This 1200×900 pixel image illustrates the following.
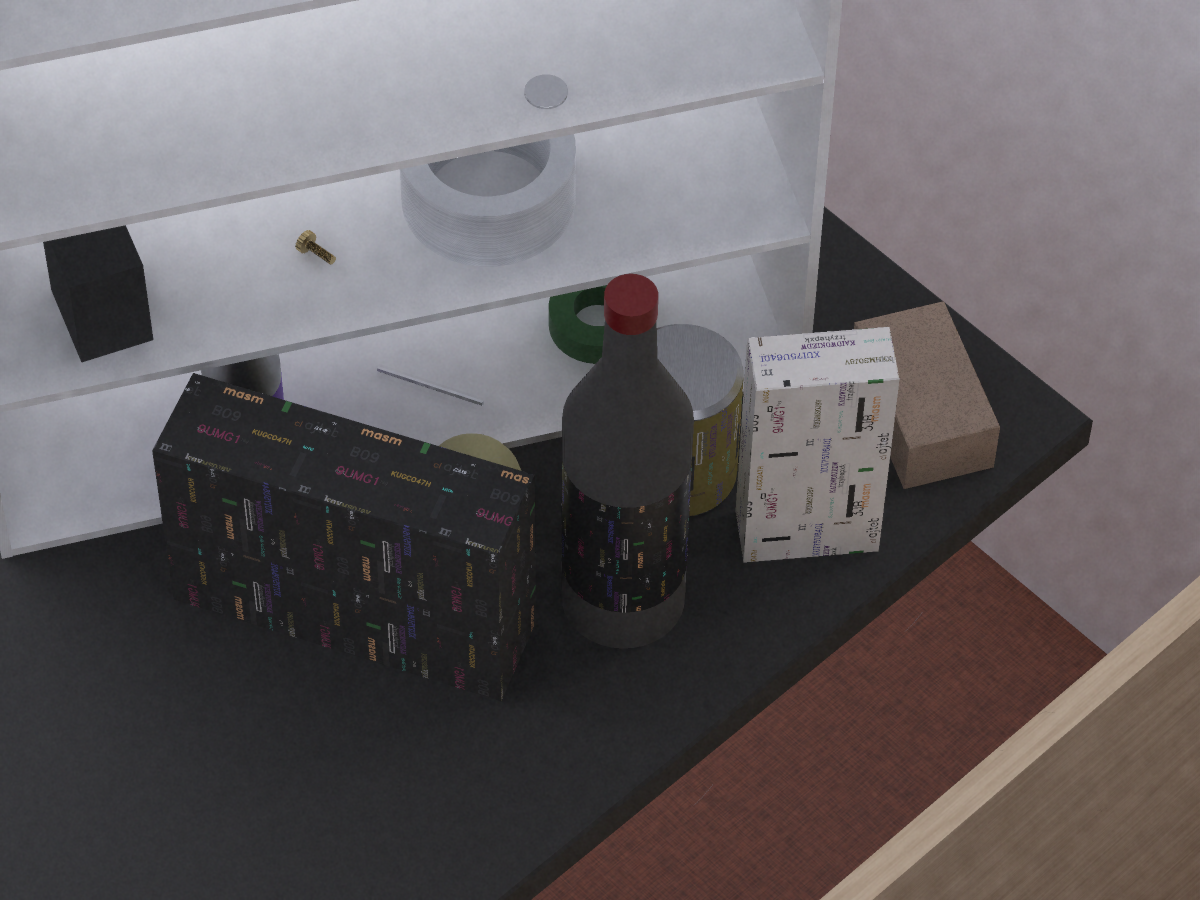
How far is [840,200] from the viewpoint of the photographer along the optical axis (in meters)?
3.199

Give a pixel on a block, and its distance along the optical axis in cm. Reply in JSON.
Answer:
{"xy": [100, 291], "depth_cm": 223.6}

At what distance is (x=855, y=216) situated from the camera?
3.195m

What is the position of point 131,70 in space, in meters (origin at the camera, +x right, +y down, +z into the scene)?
(-0.270, -0.219, 2.220)

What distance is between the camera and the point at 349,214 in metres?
2.348

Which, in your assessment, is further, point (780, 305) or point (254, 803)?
point (780, 305)

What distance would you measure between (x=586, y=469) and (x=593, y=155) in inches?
10.05

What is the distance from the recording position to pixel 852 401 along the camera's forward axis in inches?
88.97

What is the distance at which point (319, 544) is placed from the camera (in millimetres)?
2256

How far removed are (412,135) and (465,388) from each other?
297mm

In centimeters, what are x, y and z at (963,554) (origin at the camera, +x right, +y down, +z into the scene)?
(31.7, 9.1, 335.7)

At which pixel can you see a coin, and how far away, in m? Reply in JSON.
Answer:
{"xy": [546, 91], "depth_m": 2.211}

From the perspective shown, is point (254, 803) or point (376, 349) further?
point (376, 349)

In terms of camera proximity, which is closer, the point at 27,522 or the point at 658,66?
the point at 658,66

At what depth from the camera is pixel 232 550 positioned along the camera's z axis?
2.295 meters

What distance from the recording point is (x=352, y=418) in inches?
96.05

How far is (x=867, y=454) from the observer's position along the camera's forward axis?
2305 mm

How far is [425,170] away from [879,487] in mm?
335

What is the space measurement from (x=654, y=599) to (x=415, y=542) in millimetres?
172
